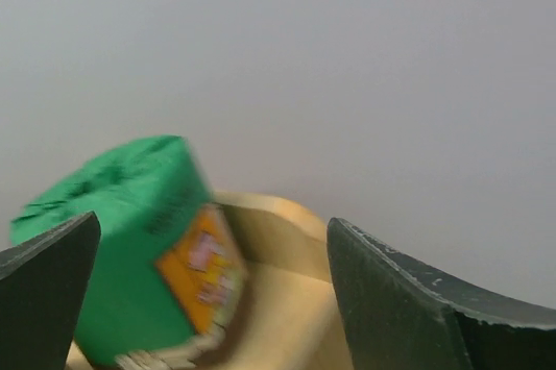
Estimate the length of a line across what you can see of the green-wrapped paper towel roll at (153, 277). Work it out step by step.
Real size ≈ 13.5 cm
Edge pixels: (83, 166), (204, 358)
Apparent size = sqrt((204 - 83)^2 + (358 - 166)^2) = 227 px
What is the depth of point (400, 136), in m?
0.364
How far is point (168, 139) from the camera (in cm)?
23.9
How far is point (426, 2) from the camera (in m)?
0.313
